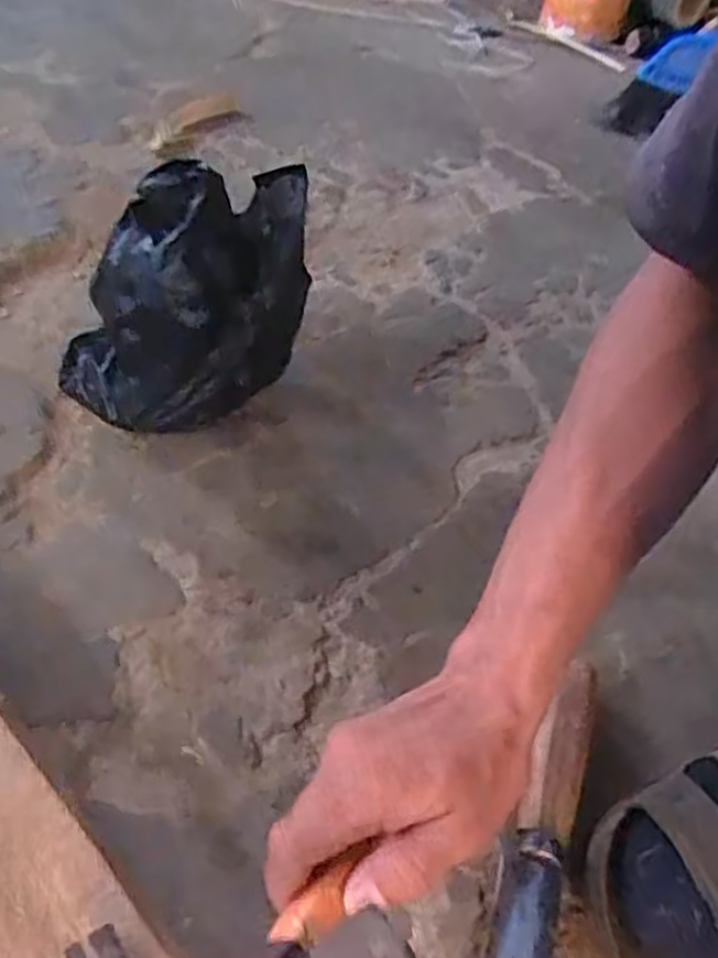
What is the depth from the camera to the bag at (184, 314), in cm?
60.2
